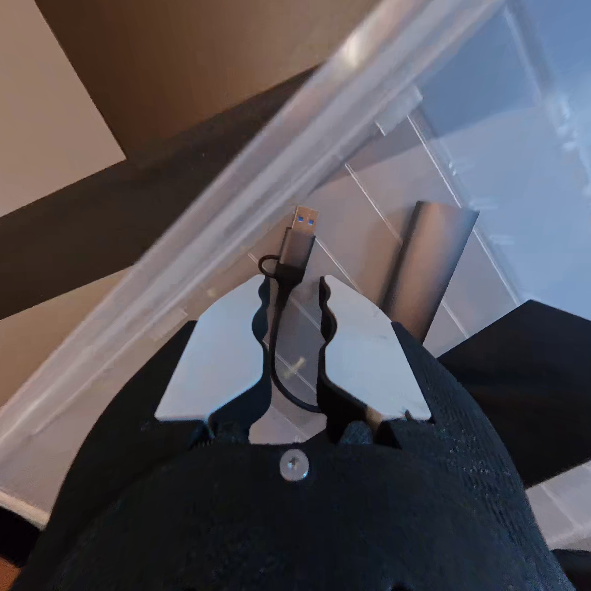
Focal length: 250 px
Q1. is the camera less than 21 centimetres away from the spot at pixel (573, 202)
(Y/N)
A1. Y.

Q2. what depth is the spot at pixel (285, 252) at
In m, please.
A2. 0.14 metres.

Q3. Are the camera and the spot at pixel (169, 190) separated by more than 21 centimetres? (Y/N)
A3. N.

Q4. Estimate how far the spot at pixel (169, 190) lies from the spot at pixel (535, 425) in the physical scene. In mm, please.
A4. 202 millimetres.

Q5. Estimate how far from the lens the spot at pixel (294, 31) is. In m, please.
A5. 0.11 metres.

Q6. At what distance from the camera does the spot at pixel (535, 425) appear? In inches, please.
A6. 4 inches.

